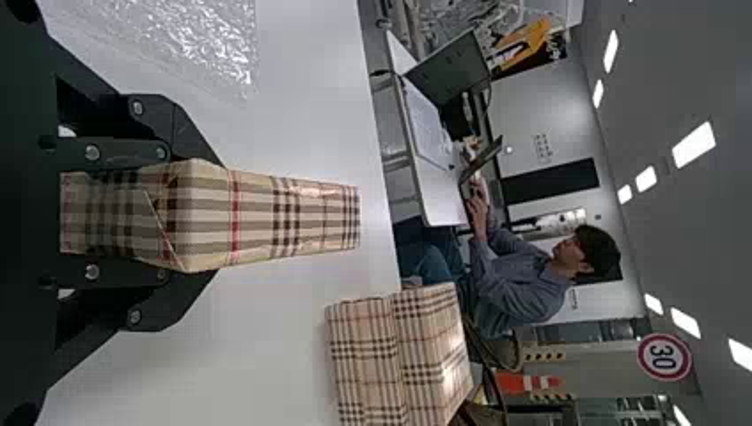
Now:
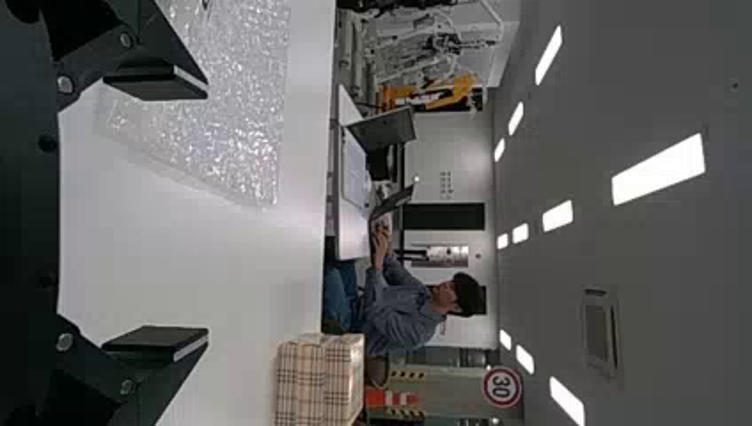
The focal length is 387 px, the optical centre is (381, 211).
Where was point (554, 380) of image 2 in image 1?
[733, 342]
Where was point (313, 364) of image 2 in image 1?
[374, 326]
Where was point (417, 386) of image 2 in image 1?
[557, 366]
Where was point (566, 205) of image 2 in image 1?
[702, 128]
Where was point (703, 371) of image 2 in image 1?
out of view
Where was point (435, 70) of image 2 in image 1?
[502, 24]
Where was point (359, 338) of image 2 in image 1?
[445, 285]
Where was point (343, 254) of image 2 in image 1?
[432, 220]
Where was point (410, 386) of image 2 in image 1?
[549, 367]
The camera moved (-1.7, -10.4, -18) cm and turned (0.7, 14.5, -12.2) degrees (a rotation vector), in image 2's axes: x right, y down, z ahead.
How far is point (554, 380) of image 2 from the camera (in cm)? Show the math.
In image 1: (733, 342)
Lens distortion: small
With the camera's turn undone = (733, 342) rotated by (-0.7, -14.5, 12.2) degrees = (558, 378)
Disparity in x = 558 - 554 = 4 px, too small to triangulate
Depth ≈ 490.7 cm
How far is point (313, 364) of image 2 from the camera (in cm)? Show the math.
In image 1: (374, 326)
Lens distortion: small
With the camera's turn undone = (374, 326) rotated by (-0.7, -14.5, 12.2) degrees = (247, 322)
Disparity in x = 247 - 313 = -66 px
Pixels from centre = 247 - 381 = -134 px
Depth = (focal length × move right - pixels from centre × move ahead) / disparity = (387 × (-1.7) - (-134) × (-18)) / (-66) = (-657.9 - 2412) / (-66) = -3069.9 / (-66) = 46.5 cm
